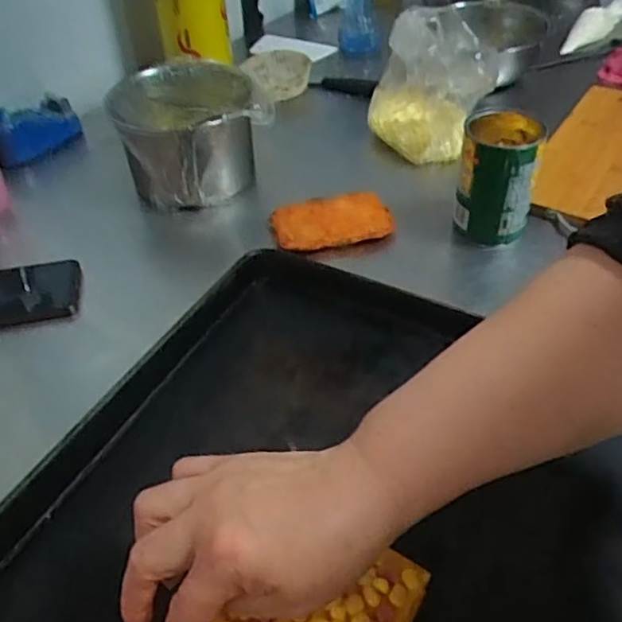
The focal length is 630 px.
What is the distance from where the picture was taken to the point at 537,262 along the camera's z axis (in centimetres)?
60.0

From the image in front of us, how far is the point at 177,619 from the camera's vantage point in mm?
292

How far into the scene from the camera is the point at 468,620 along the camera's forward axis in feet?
1.240

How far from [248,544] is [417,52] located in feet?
1.758

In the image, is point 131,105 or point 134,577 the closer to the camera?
point 134,577

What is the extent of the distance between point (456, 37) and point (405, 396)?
58.5 centimetres

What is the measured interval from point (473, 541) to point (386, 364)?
0.517 ft

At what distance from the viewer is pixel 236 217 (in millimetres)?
715

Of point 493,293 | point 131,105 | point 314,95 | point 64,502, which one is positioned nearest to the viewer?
point 64,502

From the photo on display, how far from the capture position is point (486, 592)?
389 millimetres

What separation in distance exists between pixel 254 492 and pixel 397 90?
597 mm

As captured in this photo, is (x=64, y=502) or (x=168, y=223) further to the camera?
(x=168, y=223)

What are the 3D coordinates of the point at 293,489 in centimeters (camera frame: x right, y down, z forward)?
(-0.8, 8.3, 29.3)

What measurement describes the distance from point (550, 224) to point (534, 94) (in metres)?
0.367

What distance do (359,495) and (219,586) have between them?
75 mm

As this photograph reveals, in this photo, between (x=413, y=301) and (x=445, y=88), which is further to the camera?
(x=445, y=88)

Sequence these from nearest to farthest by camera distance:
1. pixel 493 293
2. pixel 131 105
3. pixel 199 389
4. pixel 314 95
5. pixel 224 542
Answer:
pixel 224 542 < pixel 199 389 < pixel 493 293 < pixel 131 105 < pixel 314 95

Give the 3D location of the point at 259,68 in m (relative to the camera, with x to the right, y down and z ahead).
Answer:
(-0.079, -0.372, 0.961)

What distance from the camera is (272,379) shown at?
0.512m

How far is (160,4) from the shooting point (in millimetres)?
847

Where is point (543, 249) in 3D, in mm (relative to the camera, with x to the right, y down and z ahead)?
(226, -60, 608)

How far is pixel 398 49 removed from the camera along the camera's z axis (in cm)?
64.3

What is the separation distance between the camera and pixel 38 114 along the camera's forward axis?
786 mm
